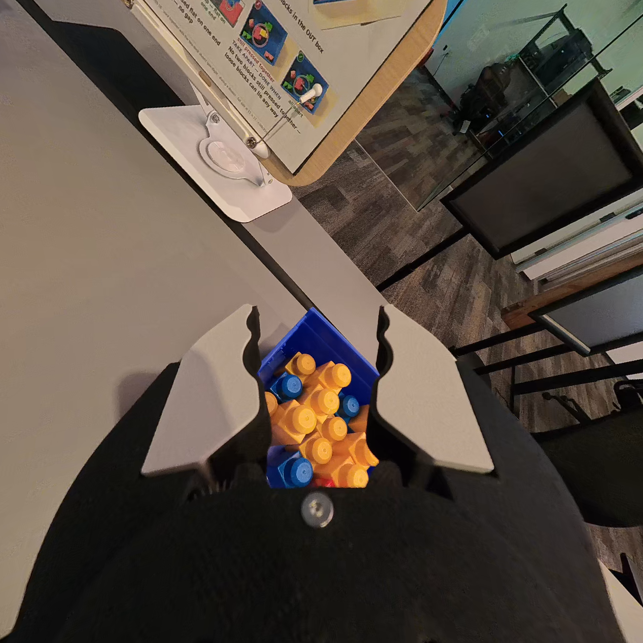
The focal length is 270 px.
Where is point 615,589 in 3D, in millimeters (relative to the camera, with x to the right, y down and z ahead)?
(725, 660, 665)

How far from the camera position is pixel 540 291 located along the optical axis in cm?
375.0

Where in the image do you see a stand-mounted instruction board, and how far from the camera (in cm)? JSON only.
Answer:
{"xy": [278, 69], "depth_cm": 29.1}

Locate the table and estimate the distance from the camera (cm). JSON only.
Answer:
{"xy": [104, 261], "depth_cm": 30.9}

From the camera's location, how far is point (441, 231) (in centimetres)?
271.9

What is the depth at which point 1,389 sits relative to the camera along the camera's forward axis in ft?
0.75

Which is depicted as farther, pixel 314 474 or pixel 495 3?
pixel 495 3

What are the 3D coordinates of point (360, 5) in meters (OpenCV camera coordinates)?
(0.037, -0.296, 0.252)

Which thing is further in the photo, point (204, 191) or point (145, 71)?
point (145, 71)

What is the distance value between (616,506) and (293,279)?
1.27 meters

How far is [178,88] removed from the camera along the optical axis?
1.568ft

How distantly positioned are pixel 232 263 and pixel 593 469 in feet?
3.94

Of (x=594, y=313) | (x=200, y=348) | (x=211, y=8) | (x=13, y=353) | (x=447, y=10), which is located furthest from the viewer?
(x=447, y=10)

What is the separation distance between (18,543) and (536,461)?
341 mm

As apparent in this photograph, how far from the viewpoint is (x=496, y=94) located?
4350mm

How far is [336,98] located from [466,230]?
616 millimetres

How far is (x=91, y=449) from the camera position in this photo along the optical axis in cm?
24.4

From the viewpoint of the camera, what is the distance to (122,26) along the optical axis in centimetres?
46.2

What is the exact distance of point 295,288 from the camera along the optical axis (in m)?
0.45
